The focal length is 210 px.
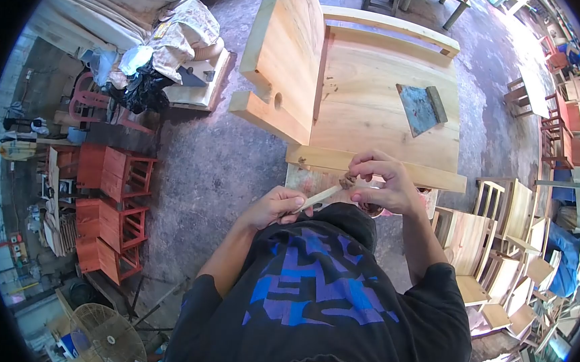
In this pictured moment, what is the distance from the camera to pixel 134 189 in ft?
6.162

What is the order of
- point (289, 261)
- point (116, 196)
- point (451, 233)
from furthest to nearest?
point (116, 196) → point (451, 233) → point (289, 261)

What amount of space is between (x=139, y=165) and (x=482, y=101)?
12.570 ft

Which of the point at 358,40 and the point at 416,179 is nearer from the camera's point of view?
the point at 416,179

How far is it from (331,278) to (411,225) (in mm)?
166

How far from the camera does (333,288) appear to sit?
27.3 cm

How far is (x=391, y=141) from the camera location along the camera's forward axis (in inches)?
17.37

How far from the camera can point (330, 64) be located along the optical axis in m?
0.458

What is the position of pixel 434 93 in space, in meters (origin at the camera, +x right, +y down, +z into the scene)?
(0.370, -0.232, 0.401)

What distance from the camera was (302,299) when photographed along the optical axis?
10.18 inches

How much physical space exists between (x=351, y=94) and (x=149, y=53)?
3.278 feet

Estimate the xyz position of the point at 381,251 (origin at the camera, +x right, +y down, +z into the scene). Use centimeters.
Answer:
(71.5, 55.5, 144.2)

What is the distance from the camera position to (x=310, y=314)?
0.228 metres

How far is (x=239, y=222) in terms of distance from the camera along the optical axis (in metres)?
0.371

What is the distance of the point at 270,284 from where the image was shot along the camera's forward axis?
0.295m

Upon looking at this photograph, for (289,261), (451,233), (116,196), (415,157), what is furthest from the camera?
(116,196)

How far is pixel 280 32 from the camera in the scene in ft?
0.772

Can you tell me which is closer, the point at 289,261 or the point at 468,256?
the point at 289,261

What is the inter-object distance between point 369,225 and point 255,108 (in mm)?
411

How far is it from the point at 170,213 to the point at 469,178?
9.442 feet

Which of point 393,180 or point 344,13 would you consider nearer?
point 393,180

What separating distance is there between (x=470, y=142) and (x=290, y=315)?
206.4 centimetres

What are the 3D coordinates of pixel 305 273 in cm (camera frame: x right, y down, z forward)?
(2.5, 15.5, 32.1)
